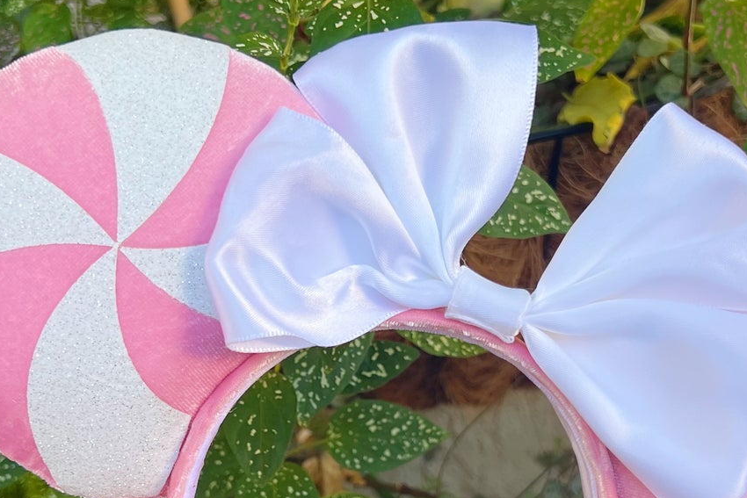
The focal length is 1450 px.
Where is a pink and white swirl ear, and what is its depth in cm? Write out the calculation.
Pixel: (85, 249)
Opposite edges: (38, 473), (133, 30)
Span in the image = √((133 - 38)² + (473 - 30)²) = 453 px
Actual span ≈ 10.4 cm
Distance = focal length · actual span / span in the image = 1450 · 10.4 / 453 = 33.3 cm
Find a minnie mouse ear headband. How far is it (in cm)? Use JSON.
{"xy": [366, 226], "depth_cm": 33.1}
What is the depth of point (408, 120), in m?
0.340
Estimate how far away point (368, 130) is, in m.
0.336
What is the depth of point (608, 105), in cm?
57.8
